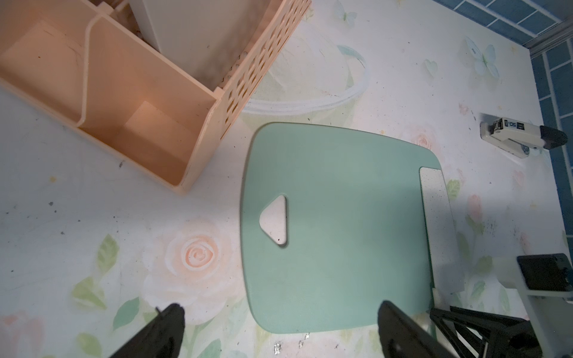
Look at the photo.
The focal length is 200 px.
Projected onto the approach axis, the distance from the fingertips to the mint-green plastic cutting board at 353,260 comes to 13.2 centimetres.
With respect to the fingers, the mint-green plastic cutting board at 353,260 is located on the right.
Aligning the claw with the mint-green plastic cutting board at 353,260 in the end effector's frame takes 9.4 centimetres right and 11.4 centimetres down.
